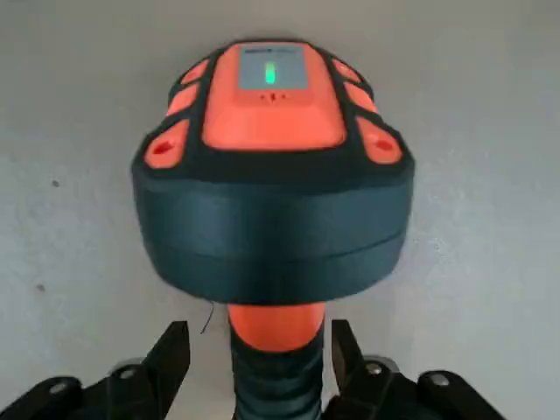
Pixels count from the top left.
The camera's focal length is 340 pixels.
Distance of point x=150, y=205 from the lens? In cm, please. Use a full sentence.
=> In this image, the depth of point x=150, y=205 is roughly 6.9 centimetres.
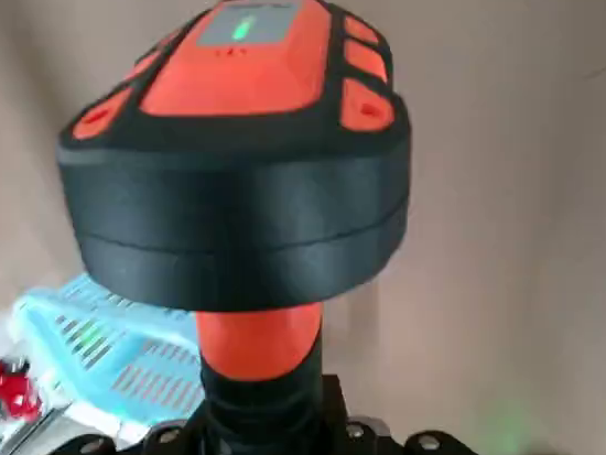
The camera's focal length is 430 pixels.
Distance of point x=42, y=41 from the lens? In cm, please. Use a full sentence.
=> In this image, the depth of point x=42, y=41 is roughly 49.9 centimetres.
